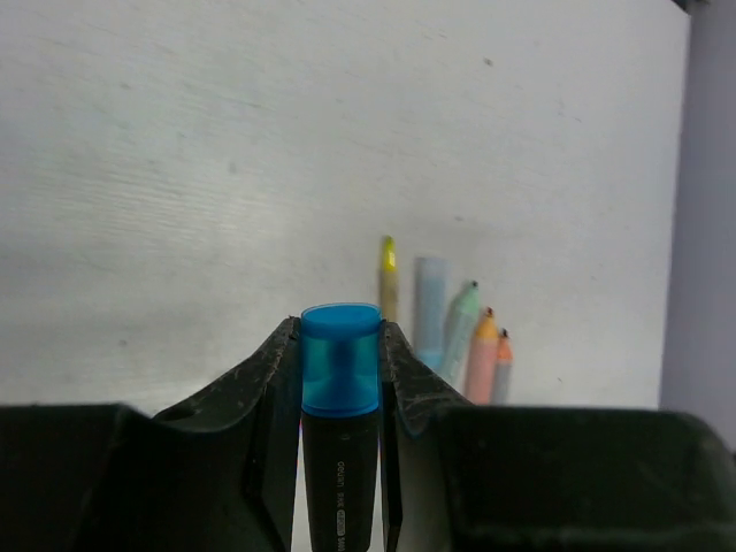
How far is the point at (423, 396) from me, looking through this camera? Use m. roughly 0.084 m
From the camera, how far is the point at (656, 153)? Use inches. roughly 22.5 in
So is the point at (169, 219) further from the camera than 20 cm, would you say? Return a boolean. true
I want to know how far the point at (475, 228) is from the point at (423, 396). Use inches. roughly 13.0 in
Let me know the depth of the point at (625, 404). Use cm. roughly 56.6 cm
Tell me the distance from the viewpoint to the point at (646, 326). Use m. roughly 0.585 m
